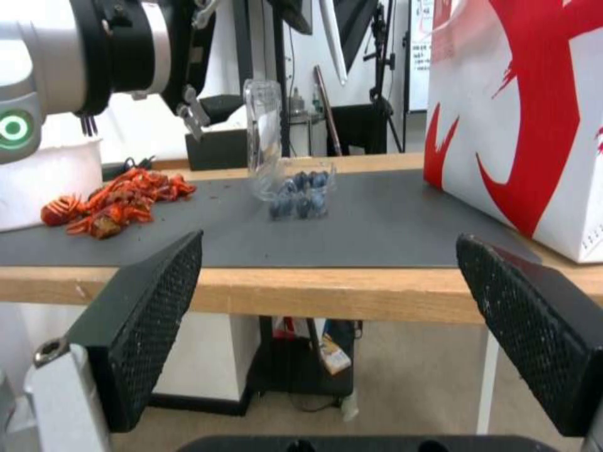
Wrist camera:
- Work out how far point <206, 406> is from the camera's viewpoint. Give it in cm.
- 120.6 cm
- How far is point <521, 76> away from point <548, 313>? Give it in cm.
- 26.7 cm
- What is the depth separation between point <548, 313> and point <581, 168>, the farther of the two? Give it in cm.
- 15.0 cm
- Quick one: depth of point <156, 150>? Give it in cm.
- 95.4 cm
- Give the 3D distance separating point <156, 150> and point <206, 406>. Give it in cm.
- 76.4 cm
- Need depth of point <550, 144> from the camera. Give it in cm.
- 24.8 cm
